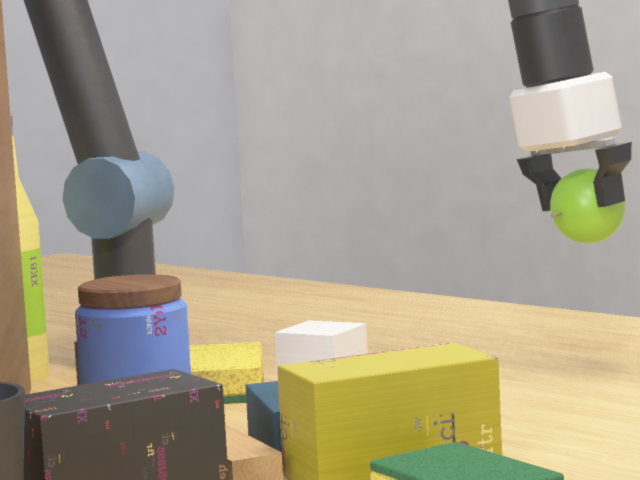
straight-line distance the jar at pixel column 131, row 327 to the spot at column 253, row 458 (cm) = 20.9
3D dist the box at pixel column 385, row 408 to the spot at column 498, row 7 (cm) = 289.4
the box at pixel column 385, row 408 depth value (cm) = 101.2
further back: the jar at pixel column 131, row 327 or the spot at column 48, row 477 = jar at pixel column 131, row 327
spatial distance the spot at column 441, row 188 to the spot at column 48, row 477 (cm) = 317.3
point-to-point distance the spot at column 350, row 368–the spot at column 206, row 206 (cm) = 373.1
